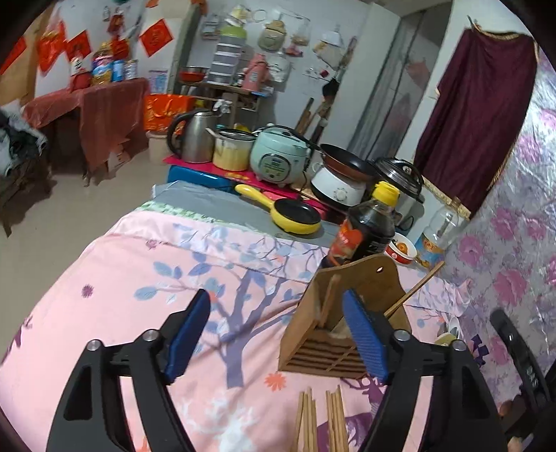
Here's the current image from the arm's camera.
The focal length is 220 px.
Compute the depth of the spot at pixel x=448, y=153 in camera coordinates. Report lengths in millimeters.
702 mm.

Which is the more distant of the spot at pixel x=417, y=113 and the spot at pixel x=128, y=184?
The spot at pixel x=128, y=184.

Depth to the spot at pixel x=349, y=304, please. Report lengths in millimeters.
103 mm.

What's the distance from my viewpoint to the spot at pixel x=229, y=361 in millimeters?
254 mm.

Find the depth of the spot at pixel x=226, y=222. Report lengths in millimeters.
562 mm.

How far off is the spot at pixel x=139, y=154 from whoever took this picture in millimeters?
1733 mm.

How far is it from the spot at pixel x=349, y=304 over to the spot at pixel x=417, y=113 in millimeters?
1356 mm.

